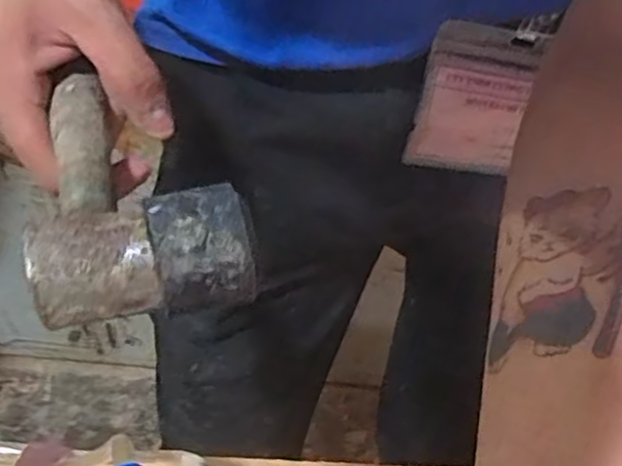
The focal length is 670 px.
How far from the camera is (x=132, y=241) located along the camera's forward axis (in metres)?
0.252

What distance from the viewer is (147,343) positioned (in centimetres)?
132.2

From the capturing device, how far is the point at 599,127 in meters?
0.267

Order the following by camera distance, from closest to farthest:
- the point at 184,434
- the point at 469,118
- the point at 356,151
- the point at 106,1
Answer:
the point at 106,1
the point at 469,118
the point at 356,151
the point at 184,434

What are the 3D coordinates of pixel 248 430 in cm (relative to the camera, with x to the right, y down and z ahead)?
(-5.3, 17.3, 57.2)

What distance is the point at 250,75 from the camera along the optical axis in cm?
44.4

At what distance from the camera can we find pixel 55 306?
0.247 m

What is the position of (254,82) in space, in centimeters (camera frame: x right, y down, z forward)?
(-3.3, -9.2, 44.4)

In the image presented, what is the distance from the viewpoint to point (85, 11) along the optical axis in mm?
317

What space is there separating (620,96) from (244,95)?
0.802ft

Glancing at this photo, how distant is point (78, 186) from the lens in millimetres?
284

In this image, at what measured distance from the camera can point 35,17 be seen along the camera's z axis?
0.314 meters

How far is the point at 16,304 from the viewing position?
135.3cm

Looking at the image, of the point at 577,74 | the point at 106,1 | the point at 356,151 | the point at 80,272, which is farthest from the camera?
the point at 356,151

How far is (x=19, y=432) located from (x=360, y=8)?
1210mm

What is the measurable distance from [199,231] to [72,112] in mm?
101

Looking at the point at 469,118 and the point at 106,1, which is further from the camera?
the point at 469,118

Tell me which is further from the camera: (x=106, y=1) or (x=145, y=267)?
(x=106, y=1)

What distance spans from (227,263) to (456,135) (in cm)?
18.7

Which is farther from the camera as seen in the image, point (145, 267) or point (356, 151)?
point (356, 151)

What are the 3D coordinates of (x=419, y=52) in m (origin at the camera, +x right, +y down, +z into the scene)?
(0.058, -0.093, 0.365)

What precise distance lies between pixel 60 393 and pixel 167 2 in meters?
1.117

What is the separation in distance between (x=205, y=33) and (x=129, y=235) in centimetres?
20.9
